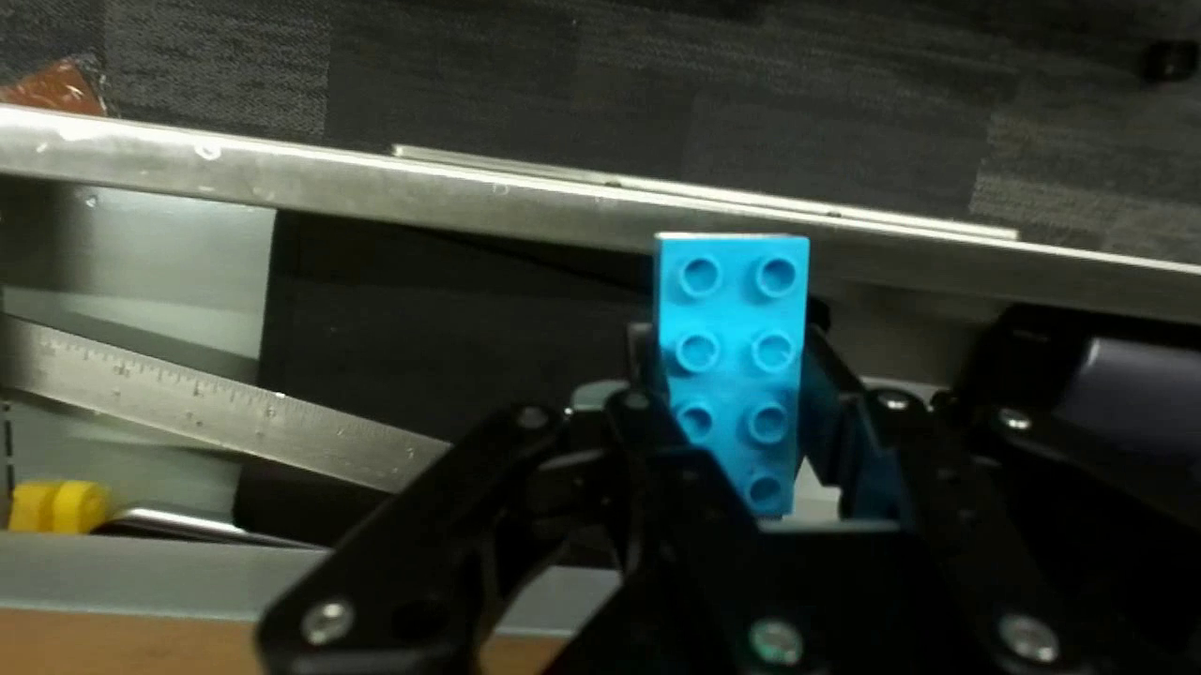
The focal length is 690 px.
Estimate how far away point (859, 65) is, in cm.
106.3
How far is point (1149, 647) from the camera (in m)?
0.078
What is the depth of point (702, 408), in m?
0.154
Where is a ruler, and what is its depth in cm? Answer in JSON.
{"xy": [216, 403], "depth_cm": 26.5}
